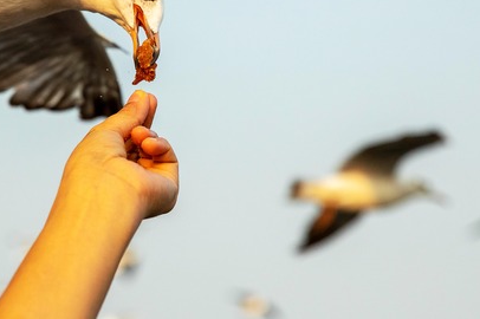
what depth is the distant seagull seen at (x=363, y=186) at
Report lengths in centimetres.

383.6

